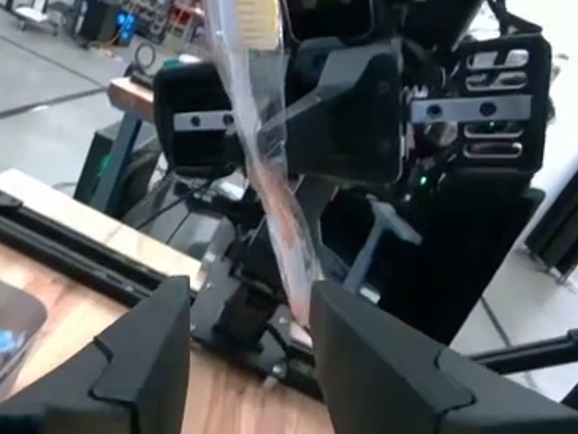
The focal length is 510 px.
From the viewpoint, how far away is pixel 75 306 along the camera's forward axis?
53.5 centimetres

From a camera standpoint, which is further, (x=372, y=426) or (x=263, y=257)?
(x=263, y=257)

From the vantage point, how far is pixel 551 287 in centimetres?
506.2

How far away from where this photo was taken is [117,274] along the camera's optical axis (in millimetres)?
618

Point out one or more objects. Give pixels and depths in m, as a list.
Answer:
- toothbrush [254,75]: 0.150 m

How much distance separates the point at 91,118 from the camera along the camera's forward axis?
152.57 inches

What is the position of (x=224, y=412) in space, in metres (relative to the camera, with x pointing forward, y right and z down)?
(0.508, -0.066, 0.196)

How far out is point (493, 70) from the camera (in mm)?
228

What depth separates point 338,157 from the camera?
217 mm

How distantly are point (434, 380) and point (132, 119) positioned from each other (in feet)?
5.35

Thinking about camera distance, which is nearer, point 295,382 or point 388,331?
point 388,331

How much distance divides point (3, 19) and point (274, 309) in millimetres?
5725

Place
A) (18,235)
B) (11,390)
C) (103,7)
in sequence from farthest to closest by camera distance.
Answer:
(103,7) > (18,235) > (11,390)

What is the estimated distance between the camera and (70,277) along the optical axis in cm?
57.3

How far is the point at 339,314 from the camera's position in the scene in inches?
3.54

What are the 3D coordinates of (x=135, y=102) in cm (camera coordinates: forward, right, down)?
(154.5, -47.8, -35.7)

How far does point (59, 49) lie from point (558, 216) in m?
5.09

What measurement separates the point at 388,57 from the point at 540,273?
5.70 m
